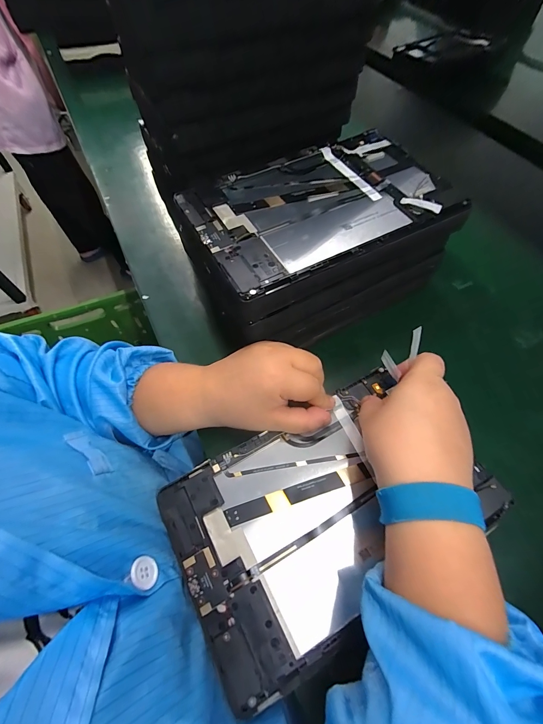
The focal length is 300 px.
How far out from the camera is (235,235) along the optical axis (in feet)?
0.884

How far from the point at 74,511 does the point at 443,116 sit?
101.3 centimetres

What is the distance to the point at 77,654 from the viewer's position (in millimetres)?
131

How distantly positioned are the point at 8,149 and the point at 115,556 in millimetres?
1291

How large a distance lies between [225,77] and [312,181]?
15.0 centimetres

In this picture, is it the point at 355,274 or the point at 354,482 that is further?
the point at 355,274

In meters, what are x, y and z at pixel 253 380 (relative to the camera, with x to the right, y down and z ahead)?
(-0.014, 0.015, 0.232)

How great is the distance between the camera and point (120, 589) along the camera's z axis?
6.62 inches

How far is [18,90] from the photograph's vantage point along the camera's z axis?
91.2cm

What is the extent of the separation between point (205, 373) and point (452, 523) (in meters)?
0.203

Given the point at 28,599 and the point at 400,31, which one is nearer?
the point at 28,599

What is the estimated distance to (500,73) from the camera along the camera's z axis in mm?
700

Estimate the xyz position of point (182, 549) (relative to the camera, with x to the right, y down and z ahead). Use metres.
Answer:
(-0.065, 0.138, 0.214)

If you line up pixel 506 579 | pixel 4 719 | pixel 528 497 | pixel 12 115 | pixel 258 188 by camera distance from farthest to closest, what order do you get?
1. pixel 12 115
2. pixel 258 188
3. pixel 528 497
4. pixel 506 579
5. pixel 4 719

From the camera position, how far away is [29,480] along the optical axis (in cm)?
17.0

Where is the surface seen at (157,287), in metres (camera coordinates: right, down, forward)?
(-0.145, -0.093, 0.397)

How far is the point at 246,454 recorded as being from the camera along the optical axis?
9.89 inches

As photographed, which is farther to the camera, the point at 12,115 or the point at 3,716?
the point at 12,115

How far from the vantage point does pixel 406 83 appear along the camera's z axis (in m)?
0.742

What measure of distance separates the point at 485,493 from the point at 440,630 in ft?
0.443

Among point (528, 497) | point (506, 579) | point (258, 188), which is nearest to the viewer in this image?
point (506, 579)

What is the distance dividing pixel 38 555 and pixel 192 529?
100mm

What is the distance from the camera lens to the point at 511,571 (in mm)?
214
